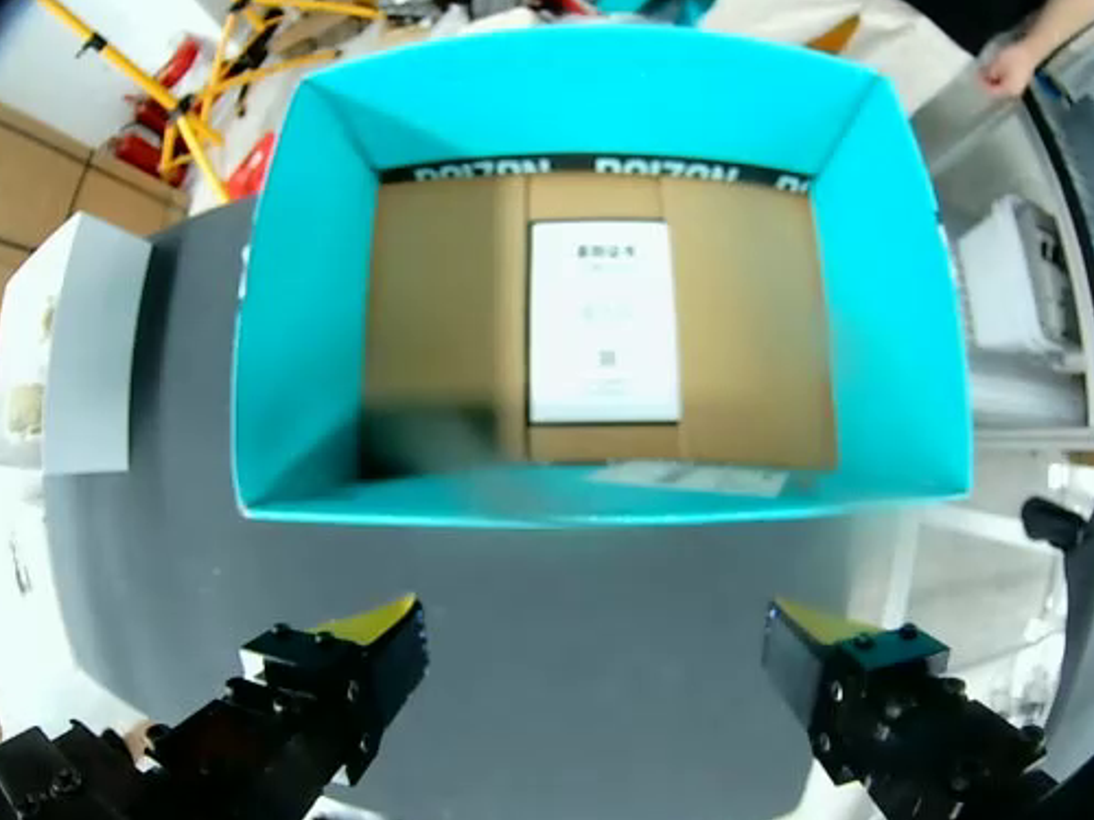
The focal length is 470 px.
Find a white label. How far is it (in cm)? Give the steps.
Position in the image: (604, 364)
Edge pixels: (530, 322), (674, 322)
Apparent size = 674 - 530 = 144 px
Physical size ≈ 11.1 cm
Depth = focal length * physical size / apparent size = 470 * 11.1 / 144 = 36.2 cm
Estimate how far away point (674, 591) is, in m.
0.348
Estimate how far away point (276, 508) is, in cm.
20.1
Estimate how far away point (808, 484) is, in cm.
26.2
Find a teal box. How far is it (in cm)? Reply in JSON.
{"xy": [804, 114], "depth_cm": 25.0}
